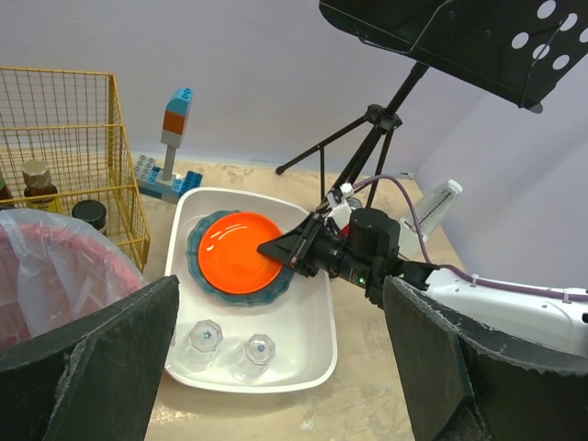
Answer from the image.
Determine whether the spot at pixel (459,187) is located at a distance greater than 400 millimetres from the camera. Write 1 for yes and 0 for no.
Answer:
1
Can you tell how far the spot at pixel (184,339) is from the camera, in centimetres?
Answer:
56.2 centimetres, roughly.
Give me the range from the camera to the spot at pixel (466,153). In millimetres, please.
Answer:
Around 980 millimetres.
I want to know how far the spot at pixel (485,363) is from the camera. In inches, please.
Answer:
Maybe 2.7 inches.
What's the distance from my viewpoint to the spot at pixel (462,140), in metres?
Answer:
Somewhere near 0.990 metres.
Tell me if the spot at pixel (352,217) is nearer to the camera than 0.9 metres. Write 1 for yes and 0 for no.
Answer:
1
